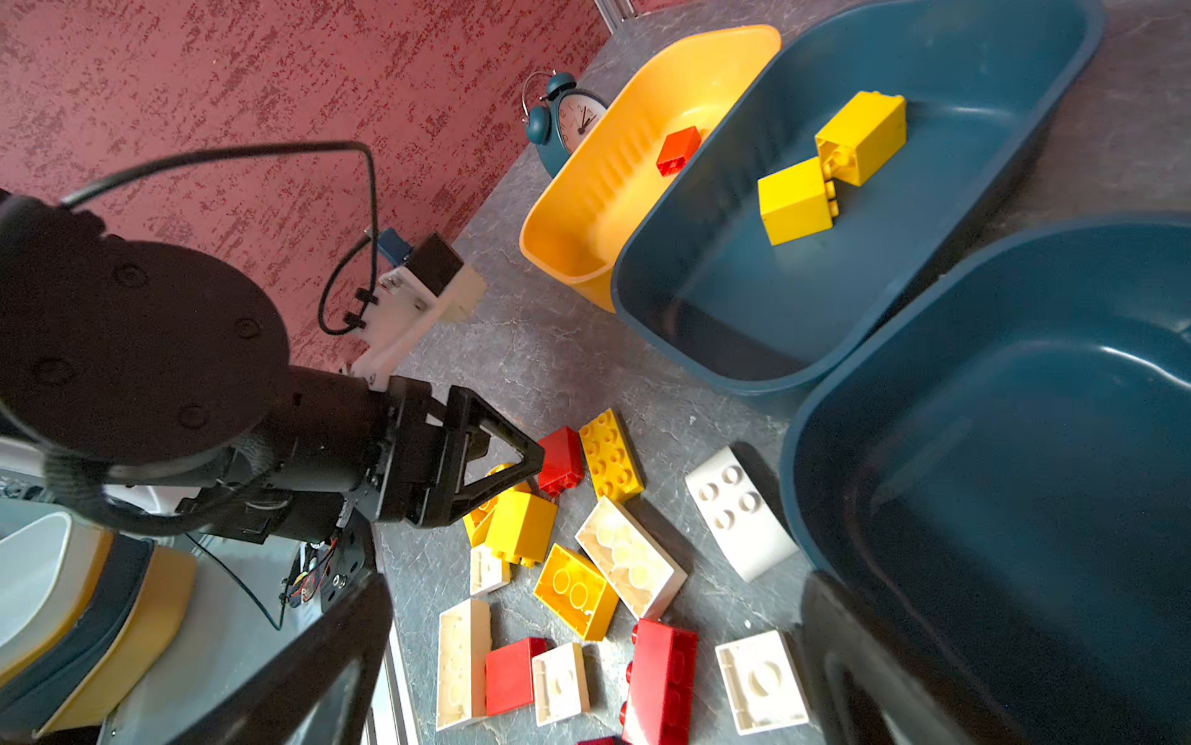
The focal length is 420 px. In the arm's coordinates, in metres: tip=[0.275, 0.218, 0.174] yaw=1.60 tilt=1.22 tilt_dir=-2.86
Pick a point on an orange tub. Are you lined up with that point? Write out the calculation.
Orange tub: at (605, 190)
Going straight down, the gripper lands at: (770, 657)
Offset right in the image ≈ -0.057 m
Offset up in the image ≈ 0.387 m
Image right, in the arm's axes = (cos(yaw), sin(yaw)) = (cos(1.60), sin(1.60)) = (-0.029, 1.000)
Image up, in the arm's axes = (-sin(yaw), cos(yaw)) = (-1.000, -0.029)
Move = offset right × image right + offset up × image up = -0.057 × (-0.029, 1.000) + 0.387 × (-1.000, -0.029) = (-0.385, -0.068) m
Target = tip + move = (0.275, 0.218) + (-0.385, -0.068) = (-0.110, 0.150) m
Length of the move = √((-0.385)² + (-0.068)²) = 0.391 m
Lined up (within 0.02 m)? 0.391 ≥ 0.02, so no
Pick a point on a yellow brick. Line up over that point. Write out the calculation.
Yellow brick: at (796, 197)
Going straight down, the gripper lands at: (770, 657)
Offset right in the image ≈ 0.089 m
Offset up in the image ≈ 0.226 m
Image right, in the arm's axes = (cos(yaw), sin(yaw)) = (cos(1.60), sin(1.60)) = (-0.029, 1.000)
Image up, in the arm's axes = (-sin(yaw), cos(yaw)) = (-1.000, -0.029)
Move = offset right × image right + offset up × image up = 0.089 × (-0.029, 1.000) + 0.226 × (-1.000, -0.029) = (-0.229, 0.082) m
Target = tip + move = (0.275, 0.218) + (-0.229, 0.082) = (0.046, 0.300) m
Length of the move = √((-0.229)² + 0.082²) = 0.243 m
Lined up before moving (within 0.02 m)? 0.243 ≥ 0.02, so no
